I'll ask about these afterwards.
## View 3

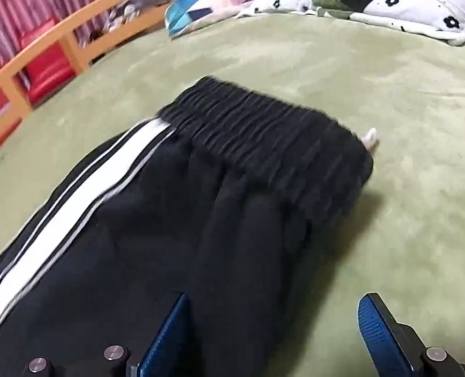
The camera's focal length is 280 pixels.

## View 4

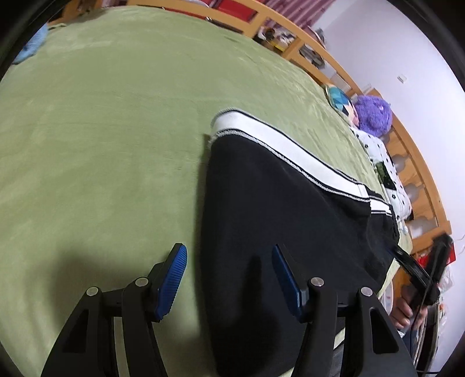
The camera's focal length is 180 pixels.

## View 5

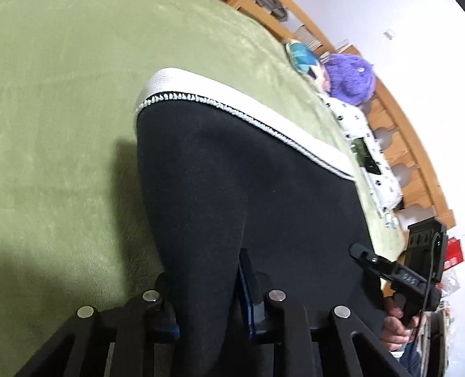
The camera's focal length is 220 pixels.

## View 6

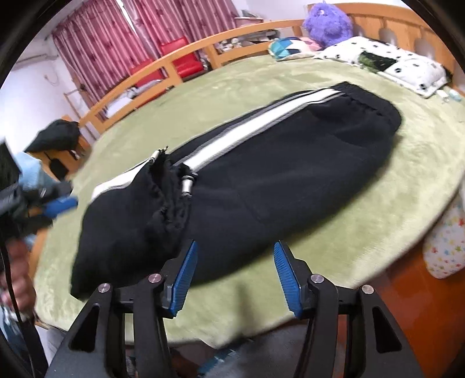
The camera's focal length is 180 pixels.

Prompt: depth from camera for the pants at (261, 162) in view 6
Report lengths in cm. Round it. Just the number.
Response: 23

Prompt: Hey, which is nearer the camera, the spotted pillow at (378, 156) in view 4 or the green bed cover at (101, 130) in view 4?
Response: green bed cover

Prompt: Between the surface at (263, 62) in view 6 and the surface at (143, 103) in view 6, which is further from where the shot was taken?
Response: surface at (143, 103) in view 6

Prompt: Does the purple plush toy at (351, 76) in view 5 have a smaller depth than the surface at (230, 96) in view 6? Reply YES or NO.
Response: NO

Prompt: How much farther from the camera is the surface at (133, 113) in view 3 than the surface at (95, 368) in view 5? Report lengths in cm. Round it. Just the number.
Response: 36

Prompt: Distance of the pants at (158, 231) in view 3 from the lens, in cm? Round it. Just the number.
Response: 15

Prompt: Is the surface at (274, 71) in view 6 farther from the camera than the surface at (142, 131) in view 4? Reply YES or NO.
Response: YES

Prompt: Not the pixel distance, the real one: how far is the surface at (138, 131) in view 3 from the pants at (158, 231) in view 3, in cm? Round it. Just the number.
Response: 8

